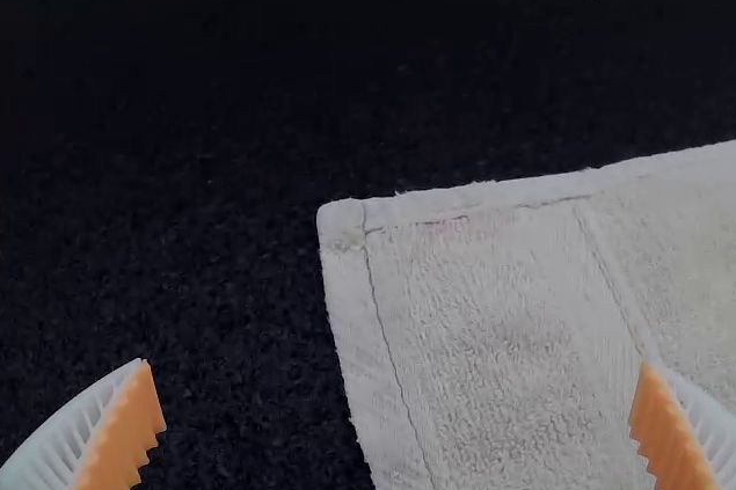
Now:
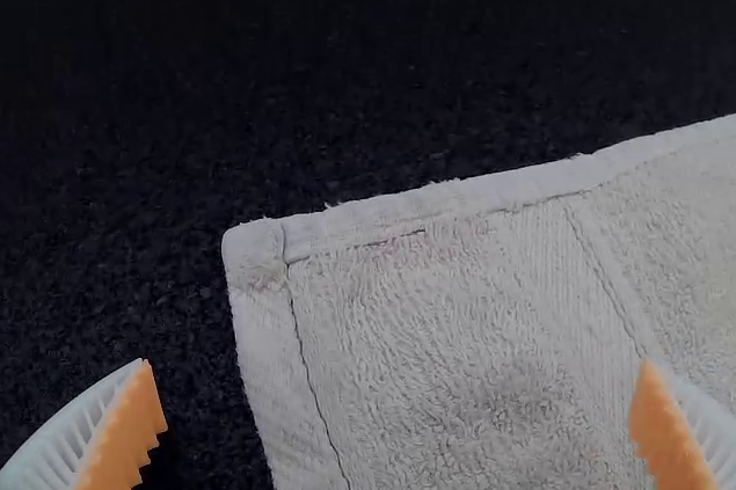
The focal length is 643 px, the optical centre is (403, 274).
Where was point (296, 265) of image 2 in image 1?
[372, 234]
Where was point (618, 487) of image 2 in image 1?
[602, 413]
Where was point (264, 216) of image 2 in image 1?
[350, 197]
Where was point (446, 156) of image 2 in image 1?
[487, 164]
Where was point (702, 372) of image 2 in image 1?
[675, 336]
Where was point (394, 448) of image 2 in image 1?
[436, 365]
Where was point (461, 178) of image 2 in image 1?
[497, 181]
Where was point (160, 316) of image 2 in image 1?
[265, 266]
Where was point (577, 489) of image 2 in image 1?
[570, 410]
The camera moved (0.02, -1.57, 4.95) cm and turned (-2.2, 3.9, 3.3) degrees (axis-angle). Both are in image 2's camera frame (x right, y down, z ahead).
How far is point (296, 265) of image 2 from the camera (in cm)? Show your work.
Match in image 1: (372, 234)
Lens distortion: small
Corrected for the turn = (372, 234) rotated by (2.2, -3.9, -3.3) degrees = (325, 212)
Parallax in y = 212 - 265 = -53 px
Pixels from centre = 212 - 274 = -62 px
Depth = (focal length * move down - pixels from centre * move ahead) / parallax = (643 * (-1.57) - (-62) * 4.95) / (-53) = (-1009.51 - (-306.9)) / (-53) = -702.61 / (-53) = 13.3 cm
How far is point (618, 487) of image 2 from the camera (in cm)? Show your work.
Match in image 1: (602, 413)
Lens distortion: too large to triangulate
Depth by eye ≈ 12.0 cm
